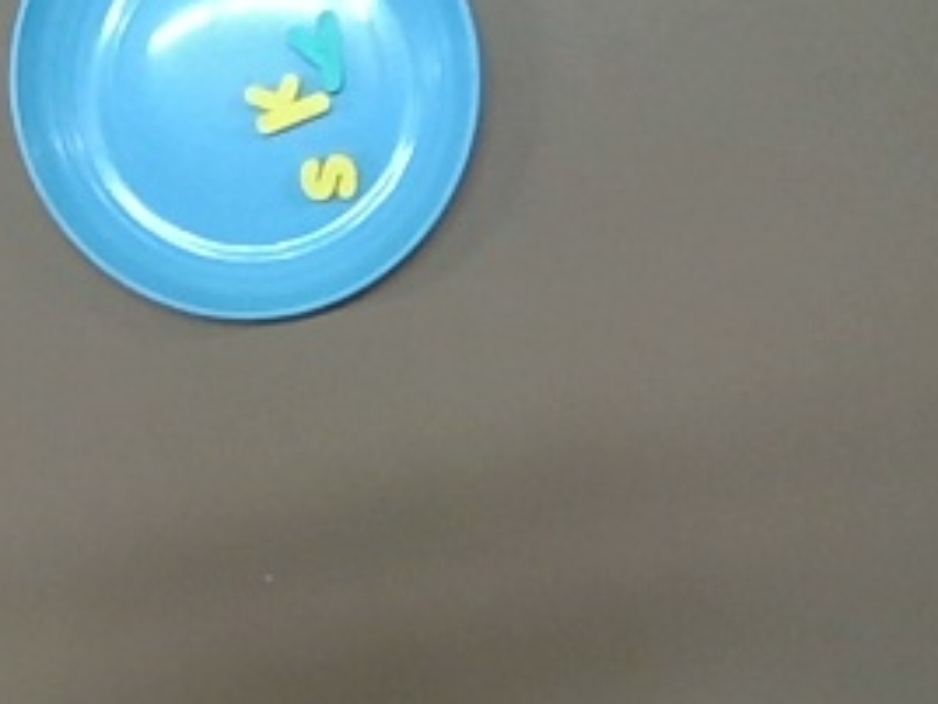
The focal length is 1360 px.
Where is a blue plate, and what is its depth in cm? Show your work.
Pixel: (246, 82)
Endpoints: (12, 78), (477, 78)
Apparent size = 477 - 12 = 465 px
Actual size ≈ 19.6 cm
Depth = focal length * actual size / apparent size = 1360 * 19.6 / 465 = 57.3 cm
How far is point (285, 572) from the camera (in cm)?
63.0
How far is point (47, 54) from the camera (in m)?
0.57
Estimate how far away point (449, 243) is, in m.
0.60
